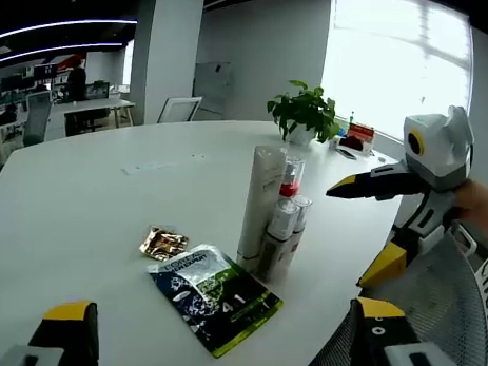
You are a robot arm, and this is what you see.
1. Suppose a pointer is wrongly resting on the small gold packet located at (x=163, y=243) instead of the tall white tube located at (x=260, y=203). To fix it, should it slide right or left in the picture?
right
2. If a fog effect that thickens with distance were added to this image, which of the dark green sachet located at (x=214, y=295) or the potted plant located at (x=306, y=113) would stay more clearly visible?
the dark green sachet
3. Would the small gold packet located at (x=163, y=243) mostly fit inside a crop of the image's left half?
yes
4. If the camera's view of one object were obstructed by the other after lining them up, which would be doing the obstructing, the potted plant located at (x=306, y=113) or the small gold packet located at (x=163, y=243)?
the small gold packet
